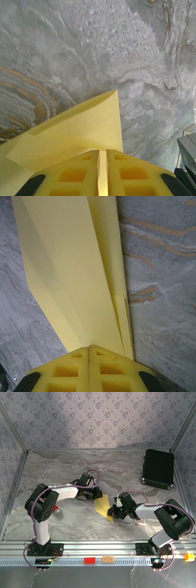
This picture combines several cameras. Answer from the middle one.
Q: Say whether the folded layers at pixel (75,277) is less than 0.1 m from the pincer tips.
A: yes
